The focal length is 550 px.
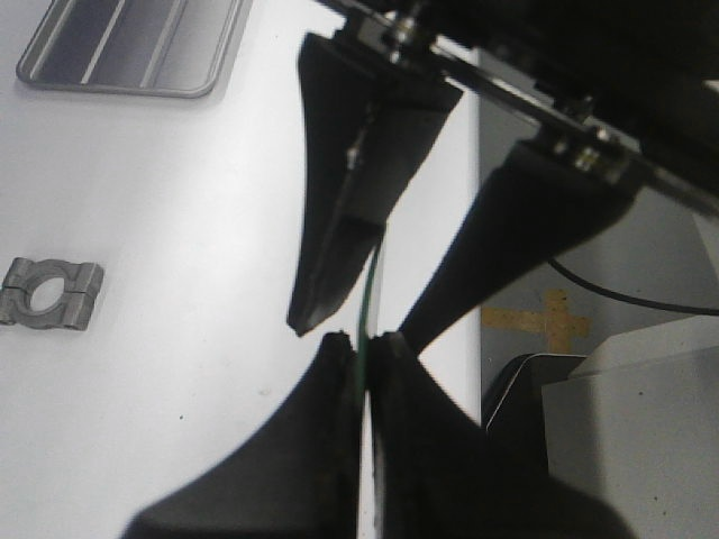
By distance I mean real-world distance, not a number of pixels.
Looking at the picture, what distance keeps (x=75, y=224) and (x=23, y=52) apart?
16.5 centimetres

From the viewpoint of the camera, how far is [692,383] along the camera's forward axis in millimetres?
509

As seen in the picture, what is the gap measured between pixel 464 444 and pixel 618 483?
0.61 meters

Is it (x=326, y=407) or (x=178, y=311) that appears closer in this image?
(x=326, y=407)

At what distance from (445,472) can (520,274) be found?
0.06 meters

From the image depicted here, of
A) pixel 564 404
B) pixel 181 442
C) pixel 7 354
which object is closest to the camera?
pixel 181 442

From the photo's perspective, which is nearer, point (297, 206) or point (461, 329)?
point (461, 329)

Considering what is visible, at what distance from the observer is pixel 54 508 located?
0.27 metres

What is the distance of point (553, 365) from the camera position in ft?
2.81

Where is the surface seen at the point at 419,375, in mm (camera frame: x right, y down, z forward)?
(10, 22, 93)

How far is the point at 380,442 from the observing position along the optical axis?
3.81 inches

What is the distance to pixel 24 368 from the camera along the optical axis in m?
0.30

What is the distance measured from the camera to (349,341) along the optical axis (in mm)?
108

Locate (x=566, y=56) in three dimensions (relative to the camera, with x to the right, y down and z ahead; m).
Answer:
(0.036, -0.033, 0.097)

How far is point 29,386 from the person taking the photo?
0.30 m

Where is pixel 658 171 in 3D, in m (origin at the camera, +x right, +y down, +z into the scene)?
(0.061, -0.015, 0.114)

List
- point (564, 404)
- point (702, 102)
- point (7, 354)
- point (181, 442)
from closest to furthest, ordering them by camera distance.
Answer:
1. point (702, 102)
2. point (181, 442)
3. point (7, 354)
4. point (564, 404)

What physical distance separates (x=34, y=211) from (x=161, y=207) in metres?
0.08

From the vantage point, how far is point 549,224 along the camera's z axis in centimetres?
10.8

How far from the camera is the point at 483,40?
10.4 centimetres

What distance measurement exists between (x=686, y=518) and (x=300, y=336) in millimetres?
494

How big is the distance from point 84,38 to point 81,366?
252 millimetres

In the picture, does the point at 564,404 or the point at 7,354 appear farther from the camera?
the point at 564,404
